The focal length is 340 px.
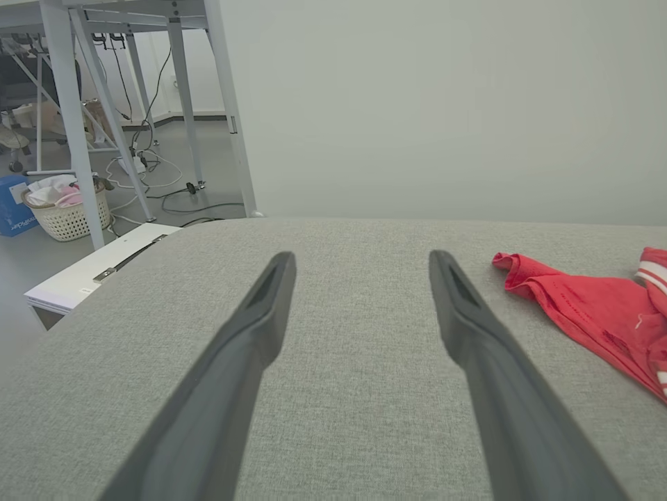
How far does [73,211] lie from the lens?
1195 millimetres

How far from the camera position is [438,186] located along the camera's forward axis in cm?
66.2

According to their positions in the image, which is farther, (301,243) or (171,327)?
(301,243)

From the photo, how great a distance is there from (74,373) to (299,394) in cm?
18.9

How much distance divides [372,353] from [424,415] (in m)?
0.059

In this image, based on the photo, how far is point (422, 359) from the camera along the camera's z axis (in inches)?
10.04

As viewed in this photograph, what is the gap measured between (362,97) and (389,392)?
1.719ft

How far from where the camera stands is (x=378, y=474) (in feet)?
0.643

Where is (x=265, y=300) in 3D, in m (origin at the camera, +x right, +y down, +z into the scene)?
(-0.017, 0.012, 0.086)

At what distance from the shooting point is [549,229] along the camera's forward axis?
1.393 feet

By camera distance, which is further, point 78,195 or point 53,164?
point 53,164

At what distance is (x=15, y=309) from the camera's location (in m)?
0.957

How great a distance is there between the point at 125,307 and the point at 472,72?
597mm

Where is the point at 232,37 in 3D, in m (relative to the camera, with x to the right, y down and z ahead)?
(-0.181, -0.381, 0.593)

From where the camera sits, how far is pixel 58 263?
45.01 inches

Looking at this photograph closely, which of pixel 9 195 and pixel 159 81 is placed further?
pixel 159 81

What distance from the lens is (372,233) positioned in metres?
0.432

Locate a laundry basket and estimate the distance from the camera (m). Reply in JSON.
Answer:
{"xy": [67, 213], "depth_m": 1.181}
